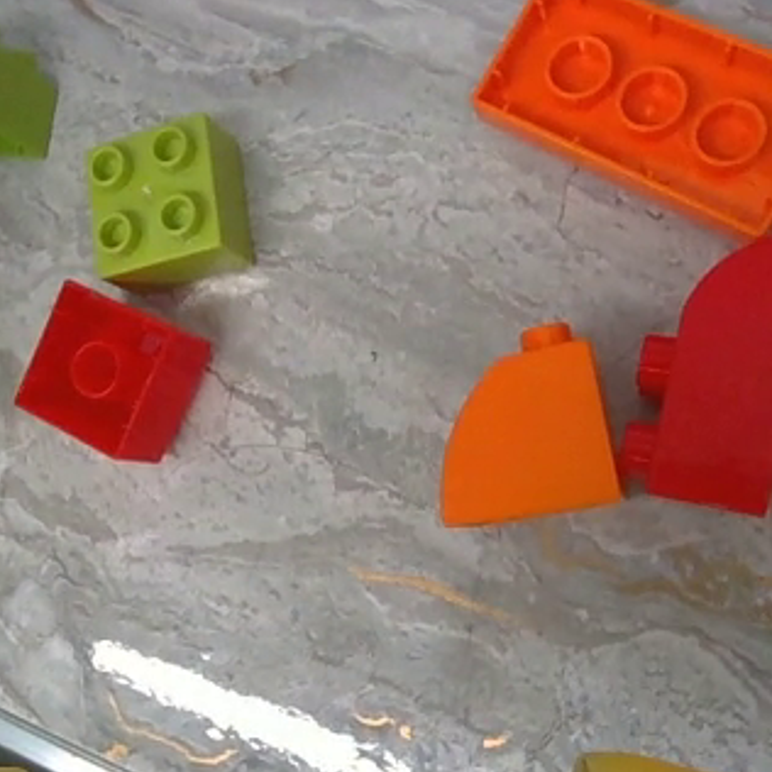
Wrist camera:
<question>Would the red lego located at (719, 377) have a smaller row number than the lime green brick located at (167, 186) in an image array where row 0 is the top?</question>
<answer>no</answer>
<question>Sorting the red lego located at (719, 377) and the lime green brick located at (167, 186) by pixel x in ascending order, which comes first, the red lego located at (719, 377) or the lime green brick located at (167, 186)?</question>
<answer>the lime green brick</answer>
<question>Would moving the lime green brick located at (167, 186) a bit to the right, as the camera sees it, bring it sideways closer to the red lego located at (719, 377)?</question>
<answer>yes</answer>
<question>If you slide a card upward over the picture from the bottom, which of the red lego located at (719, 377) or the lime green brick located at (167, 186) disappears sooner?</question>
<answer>the red lego</answer>
